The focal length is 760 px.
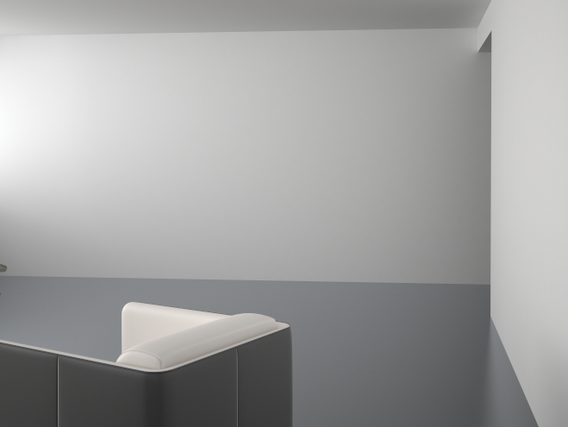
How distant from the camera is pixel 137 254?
7953 millimetres

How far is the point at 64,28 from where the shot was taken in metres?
7.51

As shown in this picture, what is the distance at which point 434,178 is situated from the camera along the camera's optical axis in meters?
7.36

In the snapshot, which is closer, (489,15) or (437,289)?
(489,15)

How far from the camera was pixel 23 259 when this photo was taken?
818 centimetres

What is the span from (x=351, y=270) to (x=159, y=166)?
2214 mm

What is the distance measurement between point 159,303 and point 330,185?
2035 mm

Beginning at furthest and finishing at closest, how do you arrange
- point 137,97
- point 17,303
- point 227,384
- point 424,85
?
point 137,97 > point 424,85 > point 17,303 > point 227,384

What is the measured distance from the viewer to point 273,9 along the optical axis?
6337 mm

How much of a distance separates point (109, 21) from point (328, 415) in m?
4.58

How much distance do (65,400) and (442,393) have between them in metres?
2.26

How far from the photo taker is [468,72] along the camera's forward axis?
721cm

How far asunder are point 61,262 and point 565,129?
6.27 meters

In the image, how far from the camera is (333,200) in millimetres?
7552

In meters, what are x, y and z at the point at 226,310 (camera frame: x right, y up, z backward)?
(-0.47, -0.79, -6.34)

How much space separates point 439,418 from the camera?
3776 millimetres

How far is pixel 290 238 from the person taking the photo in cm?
766

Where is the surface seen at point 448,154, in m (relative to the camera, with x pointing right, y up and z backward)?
(1.61, 0.57, -7.31)

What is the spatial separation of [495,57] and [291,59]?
2500mm

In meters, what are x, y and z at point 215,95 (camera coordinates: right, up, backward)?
(-0.68, 1.19, -7.67)

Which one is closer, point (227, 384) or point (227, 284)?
point (227, 384)

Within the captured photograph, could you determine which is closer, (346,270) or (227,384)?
(227,384)

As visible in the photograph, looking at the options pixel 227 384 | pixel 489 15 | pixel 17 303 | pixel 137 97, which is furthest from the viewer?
pixel 137 97
